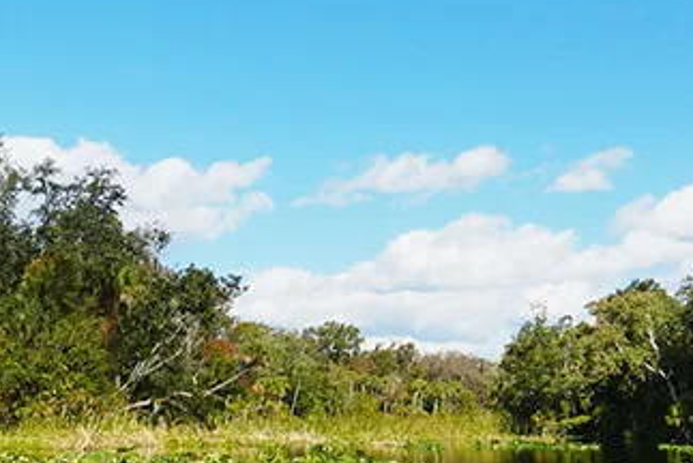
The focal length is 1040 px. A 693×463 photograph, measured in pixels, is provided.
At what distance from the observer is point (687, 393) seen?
171 ft

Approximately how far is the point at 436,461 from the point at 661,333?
34407 mm

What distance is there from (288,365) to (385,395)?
18037 millimetres

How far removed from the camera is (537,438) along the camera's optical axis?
177ft

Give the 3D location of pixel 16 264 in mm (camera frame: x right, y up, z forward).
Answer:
(-12132, -1176, 37074)

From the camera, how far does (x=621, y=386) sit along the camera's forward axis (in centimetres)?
5887

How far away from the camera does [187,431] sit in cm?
2989

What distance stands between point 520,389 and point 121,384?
3801 centimetres

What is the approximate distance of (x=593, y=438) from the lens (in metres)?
57.5

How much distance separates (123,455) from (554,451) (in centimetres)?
2184

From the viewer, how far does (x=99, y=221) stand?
37.3 m

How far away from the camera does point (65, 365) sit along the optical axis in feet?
98.2

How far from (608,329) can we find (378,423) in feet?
82.4

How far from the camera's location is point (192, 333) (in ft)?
115

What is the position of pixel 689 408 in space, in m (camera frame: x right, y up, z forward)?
(16.02, -8.48, 51.08)

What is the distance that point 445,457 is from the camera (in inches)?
1136

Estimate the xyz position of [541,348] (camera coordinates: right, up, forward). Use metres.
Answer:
(11.77, -7.27, 65.33)

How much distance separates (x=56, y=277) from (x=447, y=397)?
1693 inches
